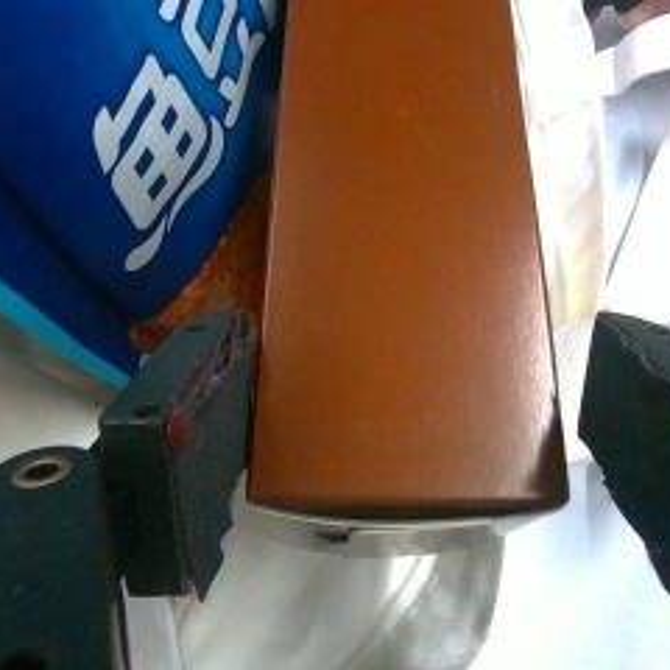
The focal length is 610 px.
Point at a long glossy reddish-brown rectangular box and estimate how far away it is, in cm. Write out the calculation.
Location: (406, 263)
Opposite edges: (269, 259), (542, 259)
Span in pixels = 542 - 269 = 273 px
True span ≈ 5.1 cm
Distance = focal length · true span / span in pixels = 610 · 5.1 / 273 = 11.4 cm
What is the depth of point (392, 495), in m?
0.092
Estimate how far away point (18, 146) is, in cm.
10.0
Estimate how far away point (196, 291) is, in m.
0.168
